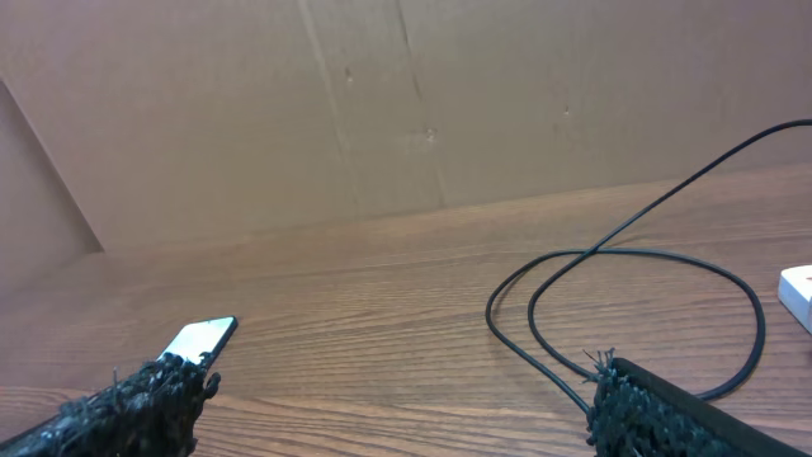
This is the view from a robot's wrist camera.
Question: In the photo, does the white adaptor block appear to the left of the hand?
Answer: no

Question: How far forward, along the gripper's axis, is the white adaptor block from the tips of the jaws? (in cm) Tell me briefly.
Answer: Close to 18.4 centimetres.

